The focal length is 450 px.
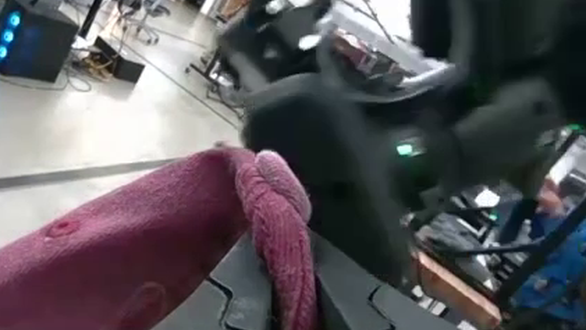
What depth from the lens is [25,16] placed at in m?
2.626

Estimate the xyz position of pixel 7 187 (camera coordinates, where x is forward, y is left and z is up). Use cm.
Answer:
(187.8, 128.2, -9.9)

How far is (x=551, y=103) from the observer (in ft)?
0.653

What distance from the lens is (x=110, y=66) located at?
3.922 m

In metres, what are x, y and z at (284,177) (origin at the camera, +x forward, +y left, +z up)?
(0.097, 0.002, -0.003)

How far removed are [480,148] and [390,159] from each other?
0.127 feet

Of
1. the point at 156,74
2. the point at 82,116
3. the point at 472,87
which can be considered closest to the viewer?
the point at 472,87

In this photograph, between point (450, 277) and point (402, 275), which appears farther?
point (450, 277)

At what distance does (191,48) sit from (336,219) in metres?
5.821

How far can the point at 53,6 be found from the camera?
9.600ft

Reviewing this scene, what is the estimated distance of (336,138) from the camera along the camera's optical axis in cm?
11.9

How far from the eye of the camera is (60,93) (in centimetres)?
299.4

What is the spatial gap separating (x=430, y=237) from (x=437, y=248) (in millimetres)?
46

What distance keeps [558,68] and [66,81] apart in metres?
3.610

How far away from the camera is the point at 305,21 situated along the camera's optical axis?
185mm

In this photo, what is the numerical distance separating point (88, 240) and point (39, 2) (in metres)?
3.373

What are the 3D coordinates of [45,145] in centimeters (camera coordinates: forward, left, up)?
(234.4, 136.9, 11.0)

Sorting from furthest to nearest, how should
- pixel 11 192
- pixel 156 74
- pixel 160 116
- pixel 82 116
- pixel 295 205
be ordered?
pixel 156 74
pixel 160 116
pixel 82 116
pixel 11 192
pixel 295 205

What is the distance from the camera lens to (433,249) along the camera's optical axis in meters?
1.650

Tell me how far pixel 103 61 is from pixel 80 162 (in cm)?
180.6

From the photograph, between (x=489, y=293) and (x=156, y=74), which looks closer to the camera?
(x=489, y=293)

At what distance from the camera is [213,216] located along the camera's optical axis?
11.4 cm
